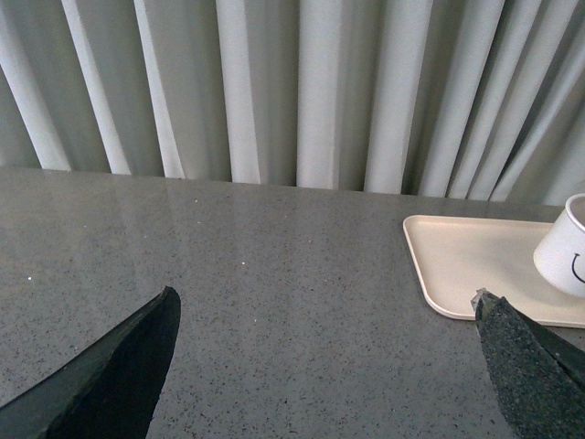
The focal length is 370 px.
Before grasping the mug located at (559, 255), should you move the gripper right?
Yes
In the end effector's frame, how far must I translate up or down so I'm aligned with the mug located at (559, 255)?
Down: 152 millimeters
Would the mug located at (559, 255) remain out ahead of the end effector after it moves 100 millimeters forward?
Yes
